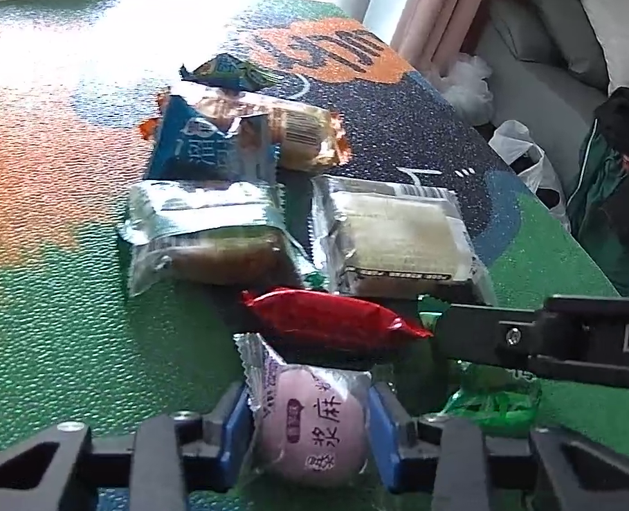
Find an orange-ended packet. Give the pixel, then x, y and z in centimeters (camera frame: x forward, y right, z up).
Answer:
[304,129], at (25.7, -0.5, 6.4)

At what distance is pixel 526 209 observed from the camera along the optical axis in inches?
12.20

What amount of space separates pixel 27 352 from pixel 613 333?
0.601 feet

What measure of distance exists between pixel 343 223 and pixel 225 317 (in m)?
0.06

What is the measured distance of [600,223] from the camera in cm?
135.4

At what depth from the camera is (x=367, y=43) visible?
1.417 feet

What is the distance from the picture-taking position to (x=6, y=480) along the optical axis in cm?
7.3

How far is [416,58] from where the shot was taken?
1.77 metres

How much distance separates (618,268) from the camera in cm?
131.2

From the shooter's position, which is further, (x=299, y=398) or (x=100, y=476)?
(x=299, y=398)

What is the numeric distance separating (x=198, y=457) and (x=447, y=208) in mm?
179

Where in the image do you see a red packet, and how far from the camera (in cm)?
[328, 320], 17.5 cm

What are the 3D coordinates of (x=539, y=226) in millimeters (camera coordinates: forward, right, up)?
(301, 140, 19)

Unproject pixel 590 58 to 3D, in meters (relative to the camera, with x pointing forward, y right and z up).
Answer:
(1.546, 0.973, 0.707)

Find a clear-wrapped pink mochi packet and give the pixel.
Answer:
(317, 437)

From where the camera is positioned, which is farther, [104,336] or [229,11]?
[229,11]

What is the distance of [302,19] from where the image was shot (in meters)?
0.44

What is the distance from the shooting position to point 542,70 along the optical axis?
157.8cm

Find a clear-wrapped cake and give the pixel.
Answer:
[397,243]

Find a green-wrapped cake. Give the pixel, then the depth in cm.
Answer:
(207, 239), 18.7 cm

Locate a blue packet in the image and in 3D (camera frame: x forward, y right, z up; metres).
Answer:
(207,142), at (0.218, -0.047, 0.049)

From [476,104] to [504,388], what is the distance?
171.2 cm
